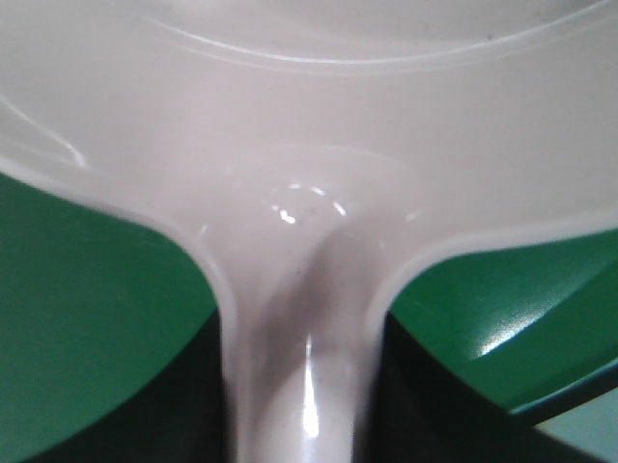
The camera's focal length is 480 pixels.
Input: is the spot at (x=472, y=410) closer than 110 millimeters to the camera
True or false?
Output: true
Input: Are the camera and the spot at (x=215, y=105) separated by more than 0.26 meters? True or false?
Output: false
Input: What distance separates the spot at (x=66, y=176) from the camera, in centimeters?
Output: around 14.0 centimeters
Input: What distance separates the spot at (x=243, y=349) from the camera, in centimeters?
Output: around 12.3 centimeters
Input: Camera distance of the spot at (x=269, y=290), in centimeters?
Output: around 12.0 centimeters
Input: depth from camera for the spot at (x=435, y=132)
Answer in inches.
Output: around 4.9 inches
